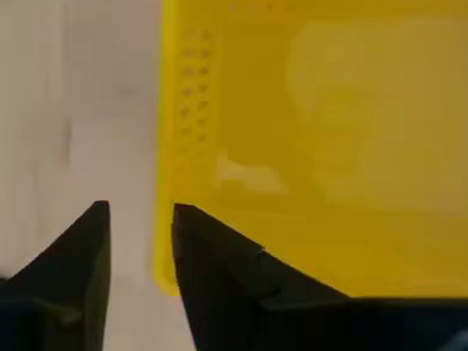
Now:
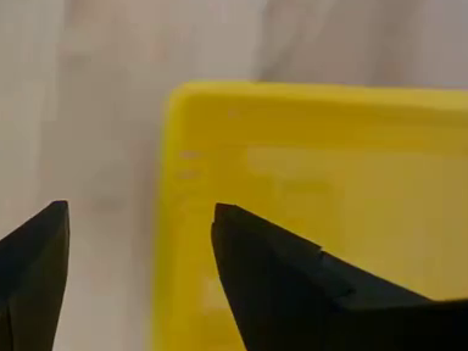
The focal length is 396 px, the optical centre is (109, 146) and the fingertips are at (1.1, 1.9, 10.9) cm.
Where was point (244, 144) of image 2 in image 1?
[247, 20]
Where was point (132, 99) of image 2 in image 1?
out of view
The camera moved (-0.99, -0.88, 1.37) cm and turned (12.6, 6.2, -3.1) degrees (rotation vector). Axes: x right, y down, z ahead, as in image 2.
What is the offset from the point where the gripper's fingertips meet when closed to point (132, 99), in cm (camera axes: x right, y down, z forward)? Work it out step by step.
Same point in image 1: out of view, so can't triangulate
Depth: about 18.5 cm
Right of the camera = (x - centre x) * depth / focal length = (132 - 109) * 18.5 / 396 = 1.1 cm
Down from the camera = (y - centre y) * depth / focal length = (99 - 146) * 18.5 / 396 = -2.2 cm
Offset = (right, down, depth) - fingertips = (1.1, -2.2, 18.5) - (1.1, 1.9, 10.9) = (0.0, -4.1, 7.6) cm
Between the fingers? no
